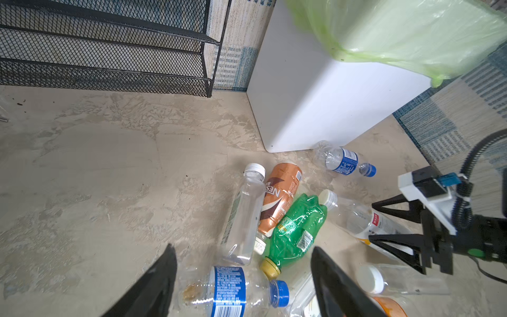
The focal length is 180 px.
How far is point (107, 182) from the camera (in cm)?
29.4
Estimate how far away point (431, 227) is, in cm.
27.3
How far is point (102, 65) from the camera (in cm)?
36.3
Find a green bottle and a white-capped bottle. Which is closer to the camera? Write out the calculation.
Green bottle: at (296, 230), depth: about 31.8 cm
White-capped bottle: at (236, 239), depth: about 25.2 cm
Depths: 25.2 < 31.8
Closer to the camera: white-capped bottle
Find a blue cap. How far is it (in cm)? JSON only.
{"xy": [278, 288], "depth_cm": 25.6}
